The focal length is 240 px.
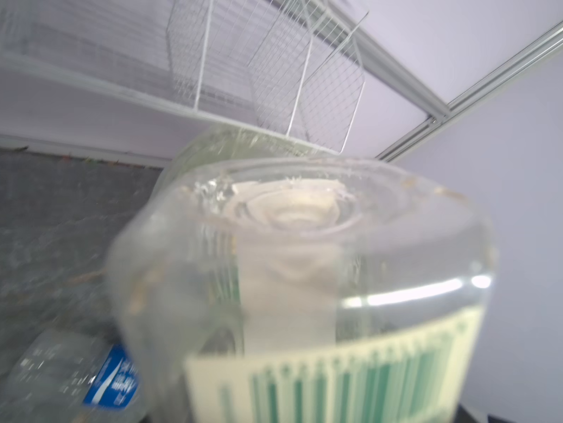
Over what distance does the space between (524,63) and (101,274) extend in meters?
0.89

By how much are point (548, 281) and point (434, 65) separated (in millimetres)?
495

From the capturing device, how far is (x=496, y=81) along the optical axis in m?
0.50

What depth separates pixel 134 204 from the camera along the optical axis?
1.508 ft

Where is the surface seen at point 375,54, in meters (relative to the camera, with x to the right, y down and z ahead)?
(0.159, -0.246, 0.382)

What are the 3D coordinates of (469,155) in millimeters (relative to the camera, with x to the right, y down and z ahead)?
(483, -134, 568)

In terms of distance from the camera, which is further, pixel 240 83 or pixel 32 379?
pixel 240 83

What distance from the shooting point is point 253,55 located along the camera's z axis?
0.39m

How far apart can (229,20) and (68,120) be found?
303mm

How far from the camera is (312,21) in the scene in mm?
345

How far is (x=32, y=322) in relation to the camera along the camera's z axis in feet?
1.11

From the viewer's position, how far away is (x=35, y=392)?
31.7 centimetres

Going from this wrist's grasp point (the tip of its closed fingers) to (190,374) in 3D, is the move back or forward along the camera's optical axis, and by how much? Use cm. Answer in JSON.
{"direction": "forward", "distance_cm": 3.0}

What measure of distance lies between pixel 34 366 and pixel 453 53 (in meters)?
0.80

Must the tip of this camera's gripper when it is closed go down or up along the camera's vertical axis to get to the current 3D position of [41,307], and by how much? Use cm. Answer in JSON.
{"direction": "down", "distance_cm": 7.0}

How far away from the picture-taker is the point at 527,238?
48.6 centimetres

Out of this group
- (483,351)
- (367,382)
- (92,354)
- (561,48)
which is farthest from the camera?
(483,351)

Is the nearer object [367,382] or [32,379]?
[367,382]

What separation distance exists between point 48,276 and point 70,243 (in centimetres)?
4.8

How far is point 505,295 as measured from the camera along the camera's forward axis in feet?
1.69

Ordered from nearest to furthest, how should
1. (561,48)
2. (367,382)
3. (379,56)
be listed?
(367,382) < (379,56) < (561,48)

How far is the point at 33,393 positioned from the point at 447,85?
85.1cm

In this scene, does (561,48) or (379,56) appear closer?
(379,56)

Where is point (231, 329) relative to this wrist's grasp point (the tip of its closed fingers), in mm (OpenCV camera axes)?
(-36, 13, 42)

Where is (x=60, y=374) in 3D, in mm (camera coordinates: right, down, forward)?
(-279, 194, 331)

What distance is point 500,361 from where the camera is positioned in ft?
1.73

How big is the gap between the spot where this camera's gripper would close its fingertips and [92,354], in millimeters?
337
